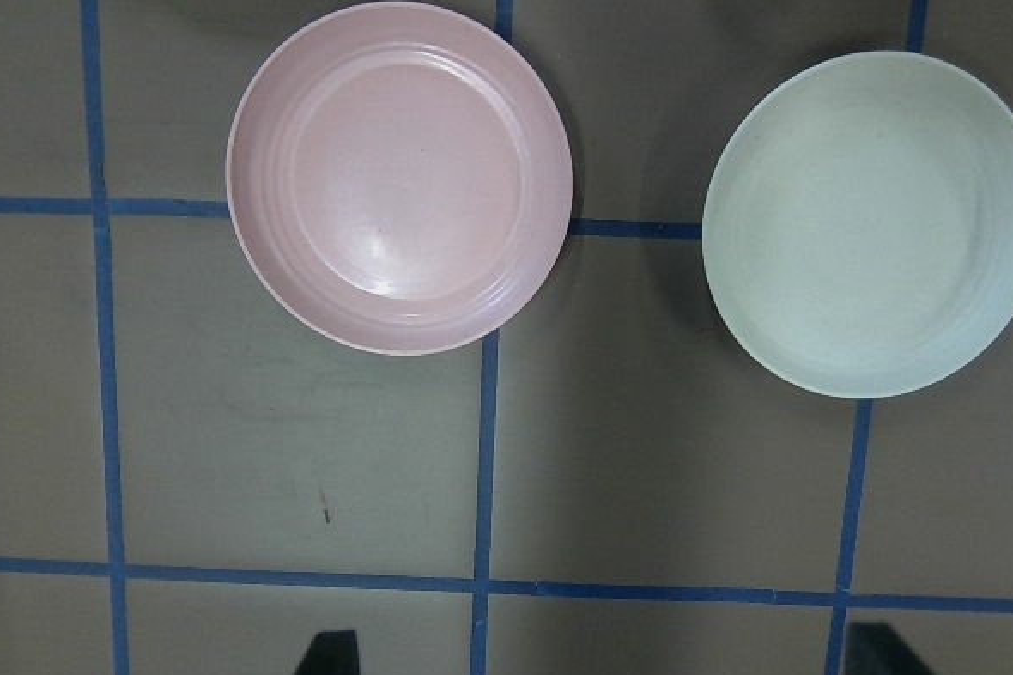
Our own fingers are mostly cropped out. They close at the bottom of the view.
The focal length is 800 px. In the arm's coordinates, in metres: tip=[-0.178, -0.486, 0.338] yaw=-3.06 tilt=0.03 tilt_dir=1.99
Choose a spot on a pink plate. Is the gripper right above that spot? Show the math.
Pink plate: at (399, 165)
Going straight down, the gripper lands at: (553, 373)
Error right in the picture ≈ -0.091 m
Error up in the picture ≈ 0.130 m
Picture right, in the arm's axes = (cos(yaw), sin(yaw)) = (cos(-3.06), sin(-3.06)) = (-0.997, -0.082)
Picture up, in the arm's axes = (-sin(yaw), cos(yaw)) = (0.082, -0.997)
Move = error right × picture right + error up × picture up = -0.091 × (-0.997, -0.082) + 0.130 × (0.082, -0.997) = (0.101, -0.122) m
Target = tip + move = (-0.178, -0.486) + (0.101, -0.122) = (-0.077, -0.608) m
Distance to move = √(0.101² + (-0.122)²) = 0.158 m
Lined up (within 0.02 m)? 0.158 ≥ 0.02, so no
